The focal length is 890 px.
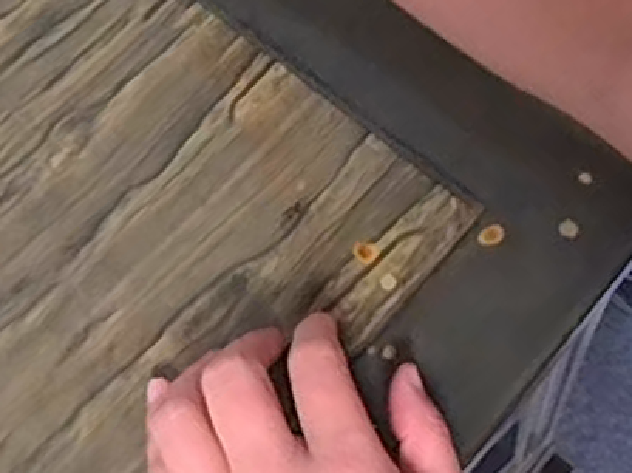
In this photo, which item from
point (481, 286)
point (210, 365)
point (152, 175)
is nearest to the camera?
point (210, 365)

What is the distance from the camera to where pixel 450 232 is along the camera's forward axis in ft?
1.282

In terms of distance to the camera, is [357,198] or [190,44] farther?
[190,44]

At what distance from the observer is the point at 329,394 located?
32.9 centimetres

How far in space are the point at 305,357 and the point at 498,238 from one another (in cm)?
10.8

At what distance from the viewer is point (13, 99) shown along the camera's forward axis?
45.9cm

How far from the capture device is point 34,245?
0.426 meters

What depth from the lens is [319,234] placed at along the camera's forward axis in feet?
1.328

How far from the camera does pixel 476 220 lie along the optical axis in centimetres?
39.2

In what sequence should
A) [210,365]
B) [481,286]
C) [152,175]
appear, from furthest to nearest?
[152,175] > [481,286] > [210,365]

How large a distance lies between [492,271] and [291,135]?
116mm

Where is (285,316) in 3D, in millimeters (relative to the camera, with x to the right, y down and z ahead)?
(-12, 34, 395)

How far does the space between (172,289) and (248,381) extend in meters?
0.091

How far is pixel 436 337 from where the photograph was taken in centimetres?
37.7

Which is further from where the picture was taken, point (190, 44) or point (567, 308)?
point (190, 44)

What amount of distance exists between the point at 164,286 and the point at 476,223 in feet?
0.460

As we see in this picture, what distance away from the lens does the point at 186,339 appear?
0.398 meters

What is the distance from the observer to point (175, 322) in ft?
1.321

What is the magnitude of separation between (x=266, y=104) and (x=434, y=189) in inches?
3.65

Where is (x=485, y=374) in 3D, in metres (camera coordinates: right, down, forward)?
(0.070, 0.057, 0.363)

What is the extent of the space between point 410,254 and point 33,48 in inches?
8.68

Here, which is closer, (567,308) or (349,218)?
(567,308)

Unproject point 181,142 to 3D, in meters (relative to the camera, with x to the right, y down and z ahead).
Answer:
(-0.061, -0.044, 0.434)
